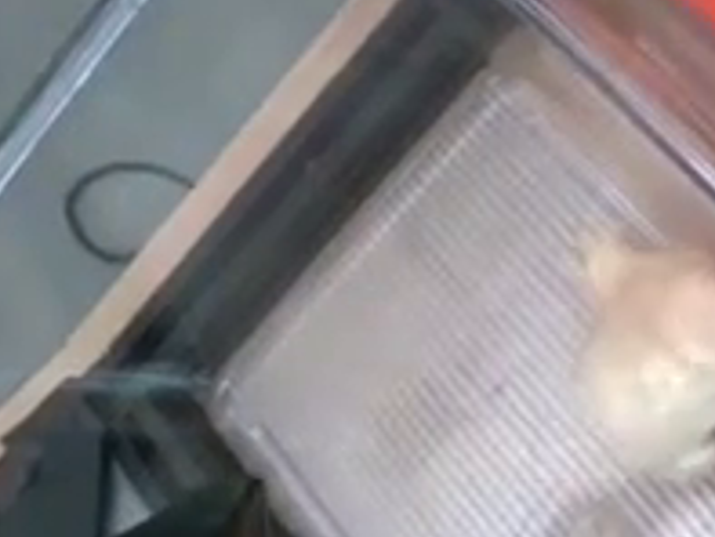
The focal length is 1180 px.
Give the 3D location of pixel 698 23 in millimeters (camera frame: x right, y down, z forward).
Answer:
(81, -58, 274)

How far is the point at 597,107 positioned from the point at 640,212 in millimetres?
29

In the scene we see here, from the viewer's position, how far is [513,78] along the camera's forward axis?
0.299 metres

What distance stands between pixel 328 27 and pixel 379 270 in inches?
2.55

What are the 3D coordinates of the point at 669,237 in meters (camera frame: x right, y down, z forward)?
(0.073, -0.007, 0.269)

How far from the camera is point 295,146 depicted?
31.5cm

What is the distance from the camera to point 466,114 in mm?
305

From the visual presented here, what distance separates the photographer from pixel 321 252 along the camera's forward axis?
12.72 inches

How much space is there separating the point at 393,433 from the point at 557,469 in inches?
1.82

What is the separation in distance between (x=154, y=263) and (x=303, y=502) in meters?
0.078

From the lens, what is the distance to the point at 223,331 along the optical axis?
33.1 centimetres

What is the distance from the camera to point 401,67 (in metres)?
0.304

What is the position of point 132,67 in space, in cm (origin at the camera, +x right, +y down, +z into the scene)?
(-4.6, -4.1, 25.2)

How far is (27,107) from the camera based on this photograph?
0.806 ft

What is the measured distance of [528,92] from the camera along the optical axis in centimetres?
29.6

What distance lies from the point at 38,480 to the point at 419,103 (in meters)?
0.151

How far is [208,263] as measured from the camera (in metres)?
0.326
